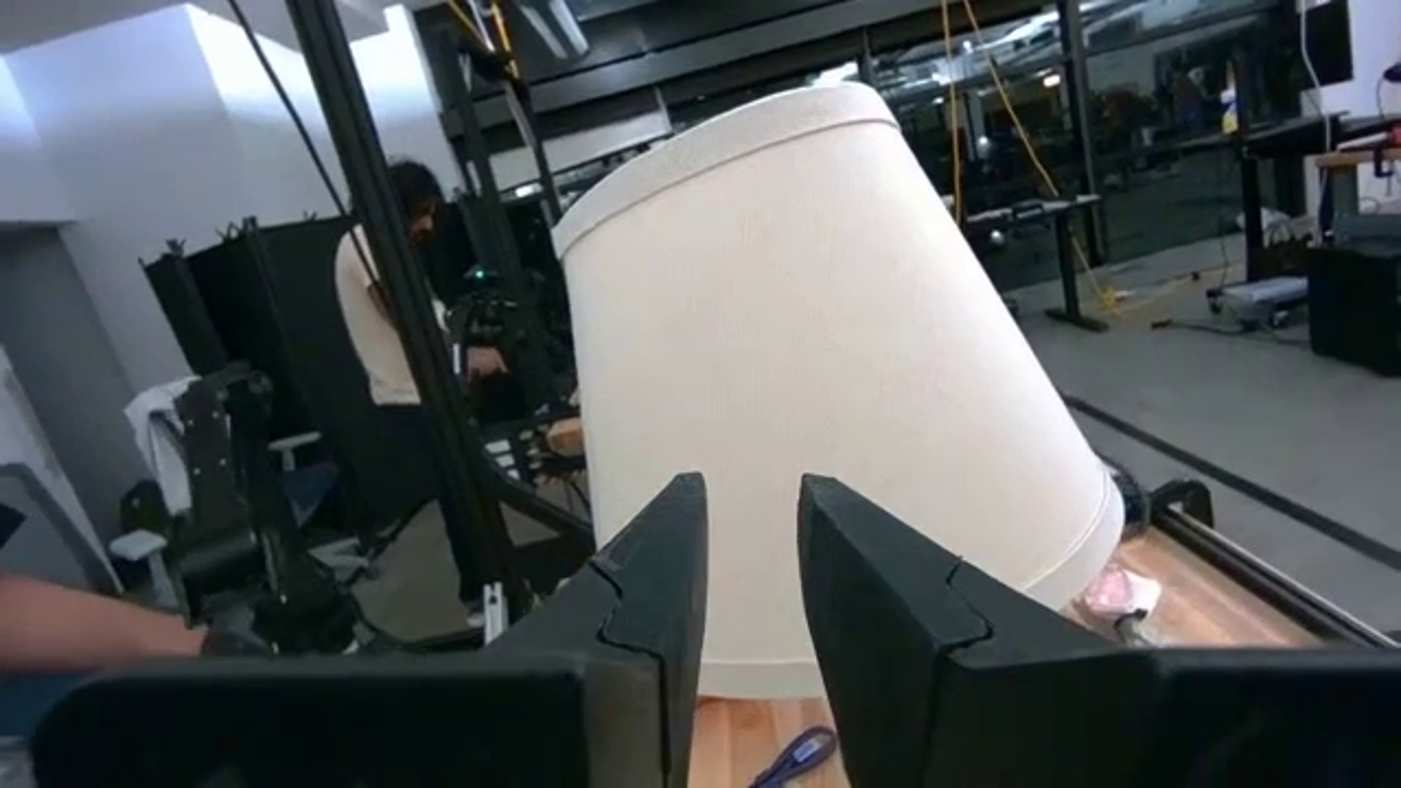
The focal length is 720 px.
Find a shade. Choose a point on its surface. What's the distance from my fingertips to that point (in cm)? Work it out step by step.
Where the fingertips would meet: pixel (764, 513), depth ~ 10.9 cm
Shade: pixel (800, 346), depth ~ 25.2 cm
Ahead = object depth - fingertip depth = 25.2 - 10.9 = 14.3 cm
Right of the fingertips ~ 2.6 cm
Down from the fingertips ~ -3.4 cm
Total distance = sqrt(ahead**2 + right**2 + down**2) = sqrt(14.3**2 + 2.6**2 + (-3.4)**2) = 14.9 cm
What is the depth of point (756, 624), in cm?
26.0
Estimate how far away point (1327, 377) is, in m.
2.98
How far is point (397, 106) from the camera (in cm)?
483.2
